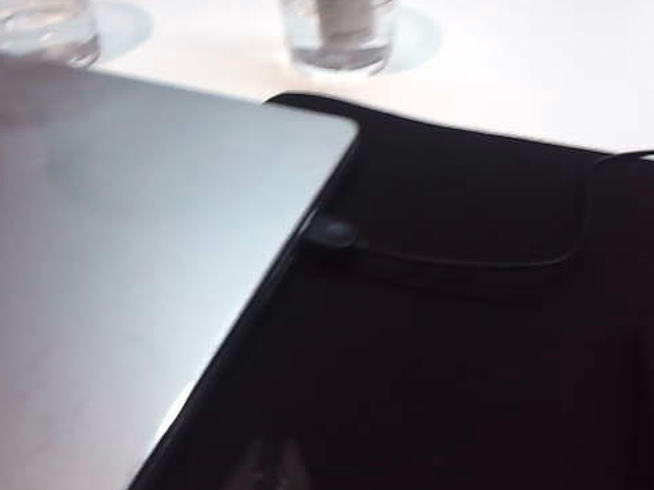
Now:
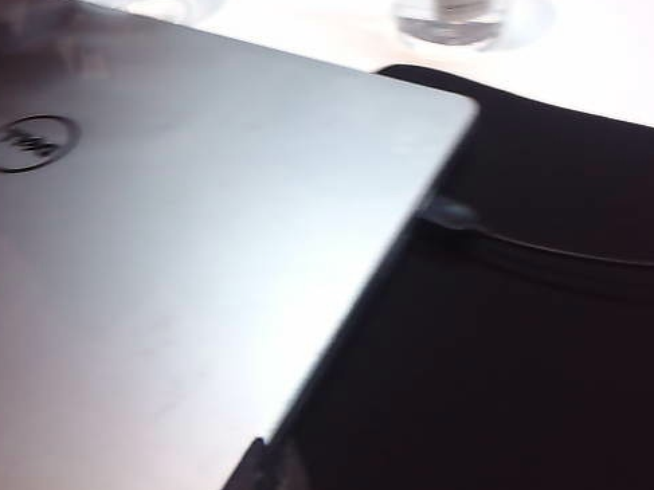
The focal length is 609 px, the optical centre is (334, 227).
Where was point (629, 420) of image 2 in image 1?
[493, 416]
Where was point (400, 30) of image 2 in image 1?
[294, 58]
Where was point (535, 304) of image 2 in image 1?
[411, 313]
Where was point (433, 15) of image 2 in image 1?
[321, 43]
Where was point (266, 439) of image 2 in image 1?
[139, 469]
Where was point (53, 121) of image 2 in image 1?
out of view
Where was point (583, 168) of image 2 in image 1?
[460, 181]
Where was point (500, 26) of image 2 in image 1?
[388, 50]
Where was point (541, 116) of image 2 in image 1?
[424, 134]
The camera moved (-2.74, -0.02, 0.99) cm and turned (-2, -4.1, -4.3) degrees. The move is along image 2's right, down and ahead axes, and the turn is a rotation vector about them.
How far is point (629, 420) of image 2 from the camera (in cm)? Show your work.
In image 1: (493, 416)
Lens distortion: small
Corrected for the turn = (493, 416) rotated by (2, 4.1, 4.3) degrees = (524, 410)
Disparity in x = 524 − 629 = -105 px
Pixels from centre = 524 − 334 = 190 px
Depth = (focal length × move right − pixels from centre × move ahead) ÷ disparity = (609 × (-2.74) − 190 × 0.99) ÷ (-105) = (-1668.66 − 188.1) ÷ (-105) = -1856.76 ÷ (-105) = 17.7 cm
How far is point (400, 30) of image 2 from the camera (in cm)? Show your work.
In image 1: (294, 58)
Lens distortion: small
Corrected for the turn = (294, 58) rotated by (2, 4.1, 4.3) degrees = (351, 34)
Disparity in x = 351 − 400 = -49 px
Pixels from centre = 351 − 334 = 17 px
Depth = (focal length × move right − pixels from centre × move ahead) ÷ disparity = (609 × (-2.74) − 17 × 0.99) ÷ (-49) = (-1668.66 − 16.83) ÷ (-49) = -1685.49 ÷ (-49) = 34.4 cm
